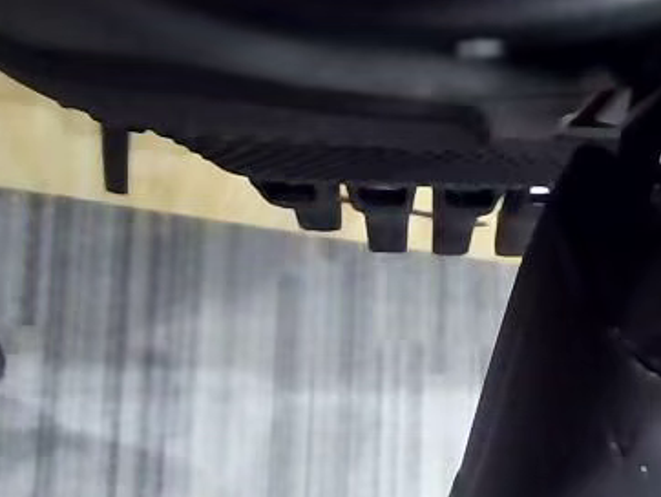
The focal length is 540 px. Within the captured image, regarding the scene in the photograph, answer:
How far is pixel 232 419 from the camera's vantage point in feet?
2.004

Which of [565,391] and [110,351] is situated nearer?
[565,391]

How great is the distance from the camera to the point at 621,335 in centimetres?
4.4

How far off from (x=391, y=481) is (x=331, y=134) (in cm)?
66.1

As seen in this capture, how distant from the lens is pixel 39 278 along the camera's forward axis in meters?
0.589

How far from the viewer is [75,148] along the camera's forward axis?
443mm

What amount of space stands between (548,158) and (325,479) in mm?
628

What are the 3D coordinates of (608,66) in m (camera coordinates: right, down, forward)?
(0.023, -0.015, 0.045)

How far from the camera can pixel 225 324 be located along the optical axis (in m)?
0.629

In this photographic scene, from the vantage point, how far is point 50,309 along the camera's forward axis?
1.924 ft

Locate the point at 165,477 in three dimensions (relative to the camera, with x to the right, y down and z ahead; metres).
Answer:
(-0.168, 0.236, 0.583)

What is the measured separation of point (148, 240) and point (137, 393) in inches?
6.13

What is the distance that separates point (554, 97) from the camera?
0.049m

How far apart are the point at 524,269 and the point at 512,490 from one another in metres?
0.025

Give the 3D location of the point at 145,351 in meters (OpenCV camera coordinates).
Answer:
(-0.184, 0.108, 0.602)

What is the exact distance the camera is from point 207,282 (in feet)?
2.073

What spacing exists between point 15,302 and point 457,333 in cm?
46.9

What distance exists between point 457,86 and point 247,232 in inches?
24.15

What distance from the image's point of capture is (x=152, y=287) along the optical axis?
615mm

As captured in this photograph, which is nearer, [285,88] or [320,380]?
[285,88]

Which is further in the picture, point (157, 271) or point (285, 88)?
point (157, 271)
